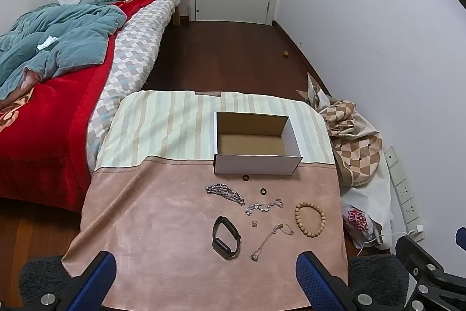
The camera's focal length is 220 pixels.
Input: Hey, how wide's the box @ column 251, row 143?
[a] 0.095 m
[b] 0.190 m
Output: b
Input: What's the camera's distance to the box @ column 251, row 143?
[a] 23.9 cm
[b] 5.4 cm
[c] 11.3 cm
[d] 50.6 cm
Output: d
